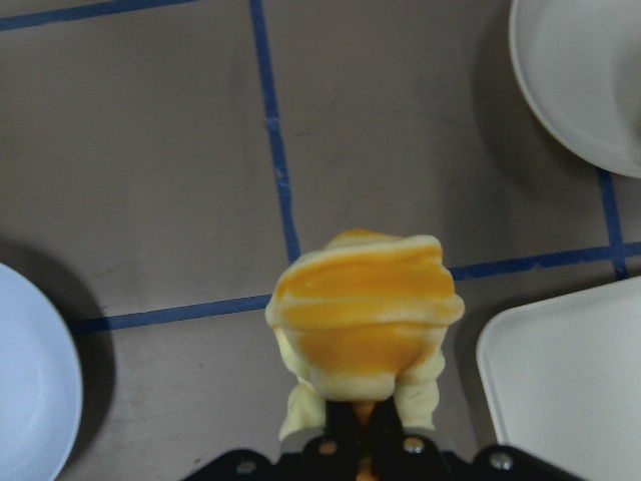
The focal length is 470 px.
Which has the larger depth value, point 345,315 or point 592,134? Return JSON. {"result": "point 592,134"}
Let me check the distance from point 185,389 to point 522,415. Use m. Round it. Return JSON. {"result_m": 0.25}
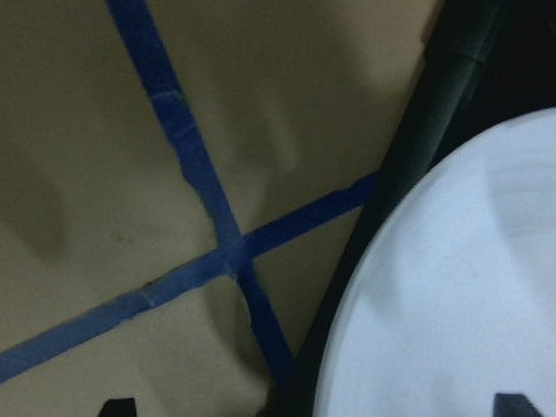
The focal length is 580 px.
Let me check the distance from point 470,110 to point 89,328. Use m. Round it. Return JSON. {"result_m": 0.14}
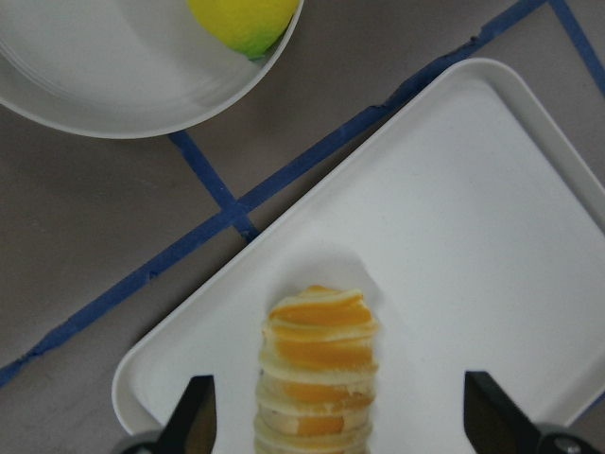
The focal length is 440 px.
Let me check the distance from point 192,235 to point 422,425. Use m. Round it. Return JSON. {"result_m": 0.18}
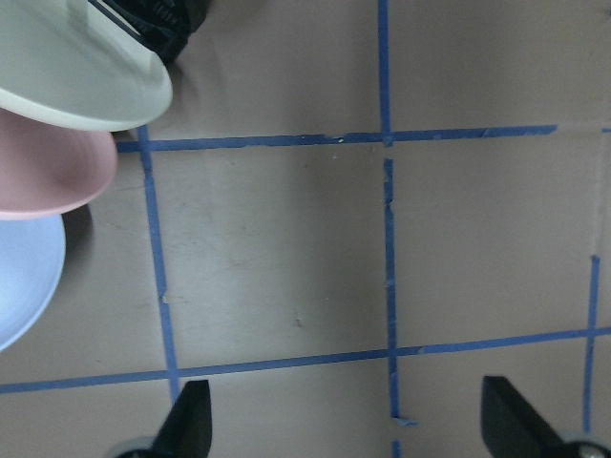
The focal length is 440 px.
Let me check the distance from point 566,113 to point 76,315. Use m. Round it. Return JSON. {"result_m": 0.55}
